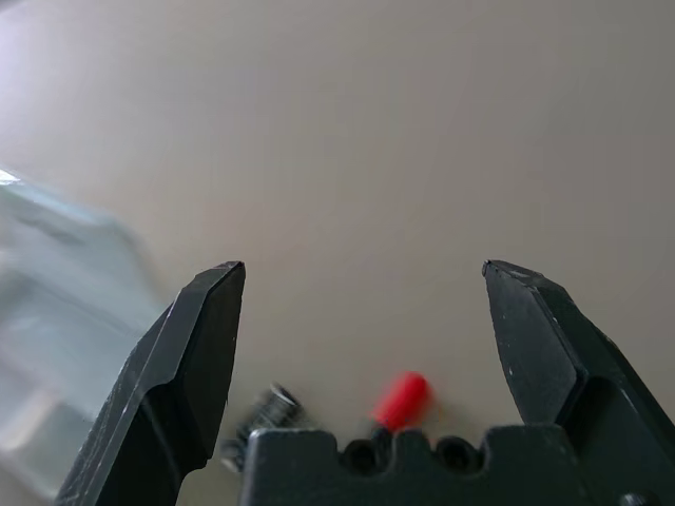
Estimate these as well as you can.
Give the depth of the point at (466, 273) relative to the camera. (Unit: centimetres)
26.0 centimetres
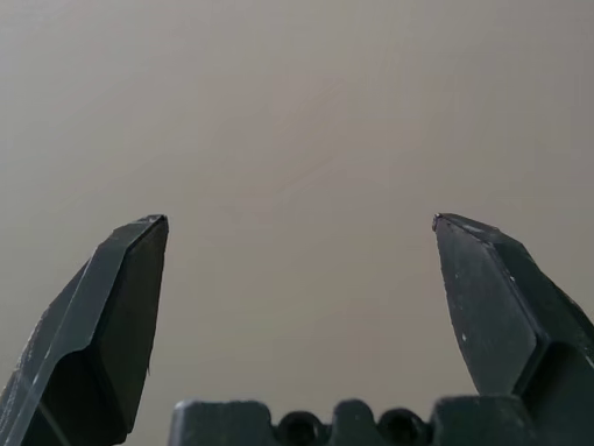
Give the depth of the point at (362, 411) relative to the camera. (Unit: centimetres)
6.5 centimetres
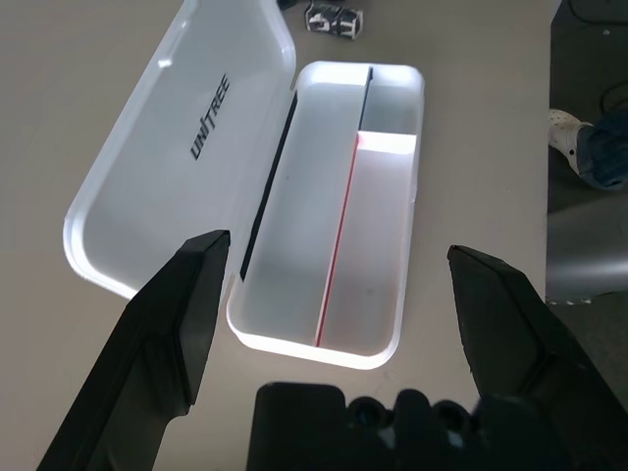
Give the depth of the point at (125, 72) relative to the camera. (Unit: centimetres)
33.5 centimetres
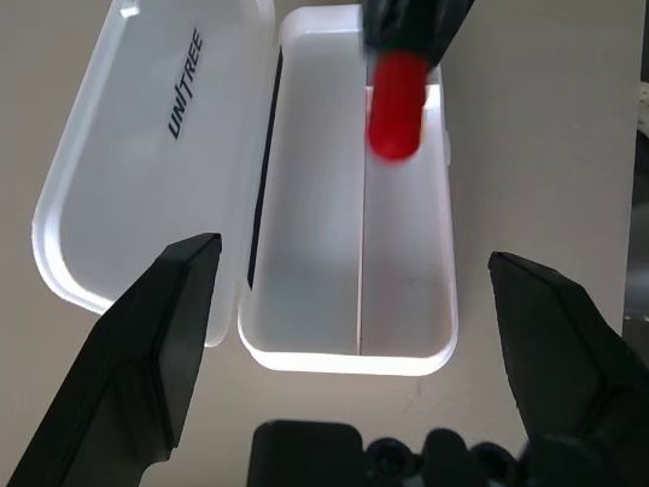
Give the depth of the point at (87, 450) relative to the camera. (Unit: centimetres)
6.4 centimetres
